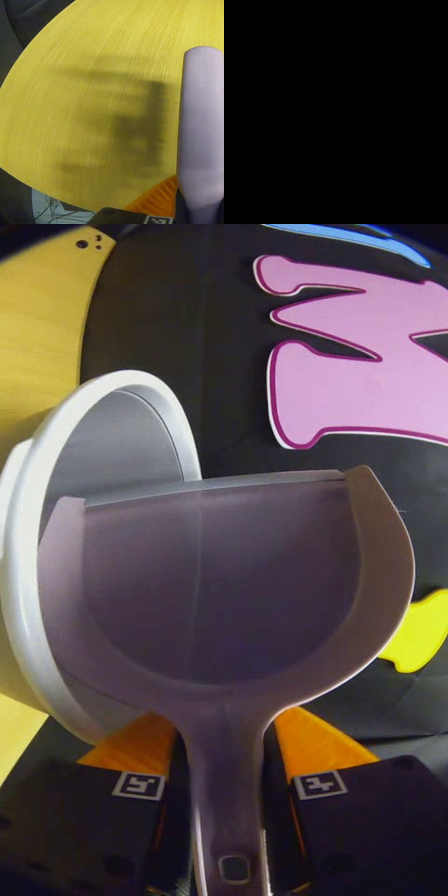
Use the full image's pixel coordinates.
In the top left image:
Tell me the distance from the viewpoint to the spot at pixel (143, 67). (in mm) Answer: 265
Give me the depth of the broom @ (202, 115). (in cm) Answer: 10.3
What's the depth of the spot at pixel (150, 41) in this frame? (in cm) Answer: 28.4
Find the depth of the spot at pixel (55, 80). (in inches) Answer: 11.0
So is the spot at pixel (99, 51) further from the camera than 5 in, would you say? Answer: yes
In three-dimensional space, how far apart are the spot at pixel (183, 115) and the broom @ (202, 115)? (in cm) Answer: 1.5
